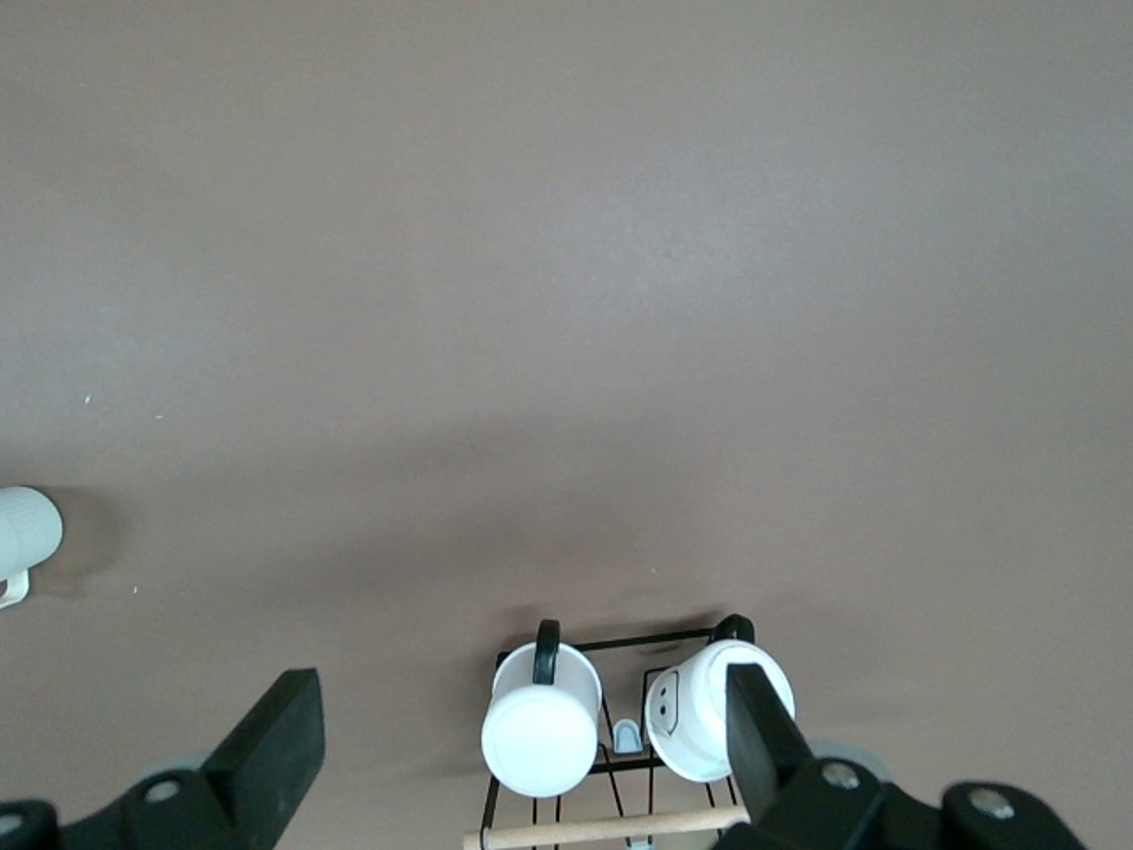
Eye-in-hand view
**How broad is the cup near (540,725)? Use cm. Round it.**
8 centimeters.

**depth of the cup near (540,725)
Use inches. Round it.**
20 inches.

